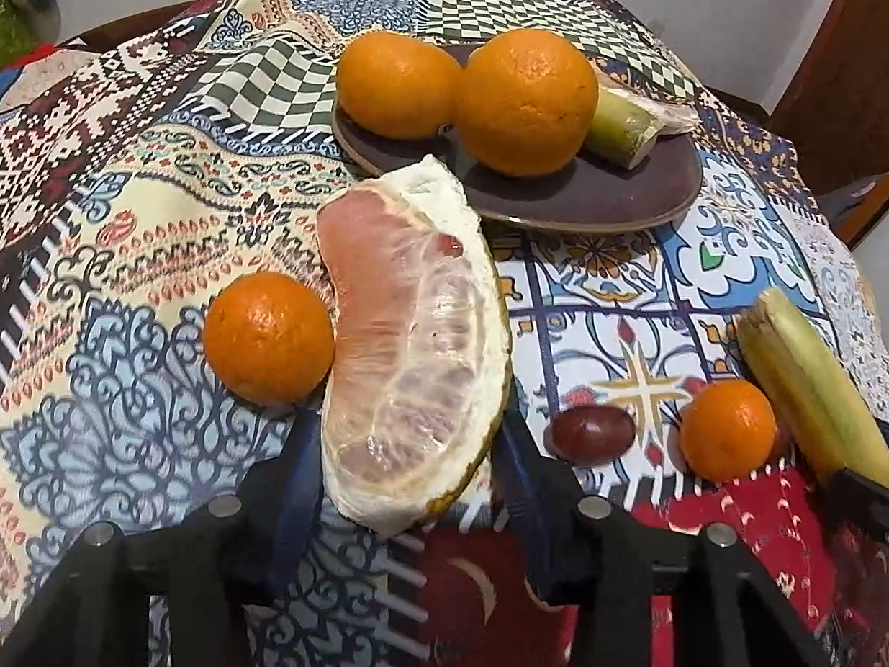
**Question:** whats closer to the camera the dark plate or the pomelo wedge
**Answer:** Going with the pomelo wedge.

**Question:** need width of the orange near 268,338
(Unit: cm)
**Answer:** Approximately 3.6 cm.

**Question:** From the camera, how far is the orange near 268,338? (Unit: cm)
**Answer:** I'd say 10.5 cm.

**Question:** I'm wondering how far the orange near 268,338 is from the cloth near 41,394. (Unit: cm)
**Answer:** Somewhere around 8.3 cm.

